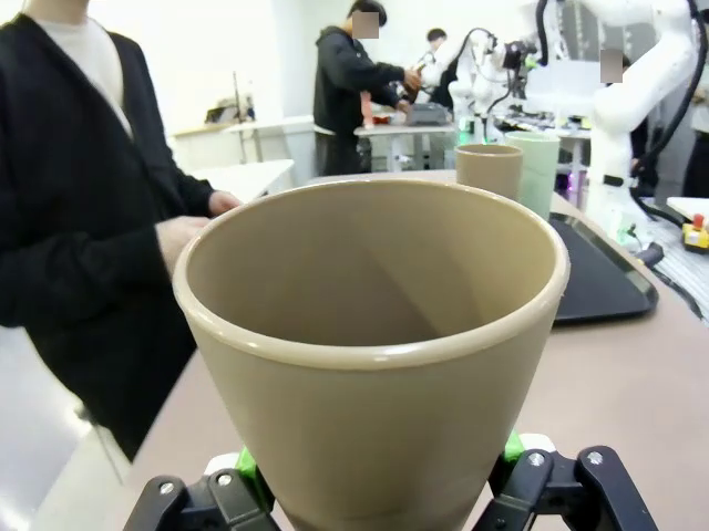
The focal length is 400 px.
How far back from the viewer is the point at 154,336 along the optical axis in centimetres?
52.4

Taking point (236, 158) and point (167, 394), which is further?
point (236, 158)

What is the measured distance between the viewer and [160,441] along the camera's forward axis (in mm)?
295

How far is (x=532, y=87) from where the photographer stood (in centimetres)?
221.0

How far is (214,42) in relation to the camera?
4069 millimetres

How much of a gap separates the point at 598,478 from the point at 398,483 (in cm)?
5.1

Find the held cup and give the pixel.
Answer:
(377, 354)

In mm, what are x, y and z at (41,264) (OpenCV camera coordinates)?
(-367, -7, 378)

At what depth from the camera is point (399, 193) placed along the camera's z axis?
0.12 m

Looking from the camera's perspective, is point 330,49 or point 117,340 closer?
point 117,340

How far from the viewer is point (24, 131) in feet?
1.16

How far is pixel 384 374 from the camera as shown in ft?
0.18

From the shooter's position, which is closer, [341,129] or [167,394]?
[167,394]

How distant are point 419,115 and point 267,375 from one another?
2463 mm

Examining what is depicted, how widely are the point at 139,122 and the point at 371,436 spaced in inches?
24.95

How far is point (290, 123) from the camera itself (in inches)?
138.42

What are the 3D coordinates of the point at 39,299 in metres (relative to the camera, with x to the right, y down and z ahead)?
(-0.370, 0.033, 0.375)

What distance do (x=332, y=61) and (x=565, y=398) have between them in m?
2.13
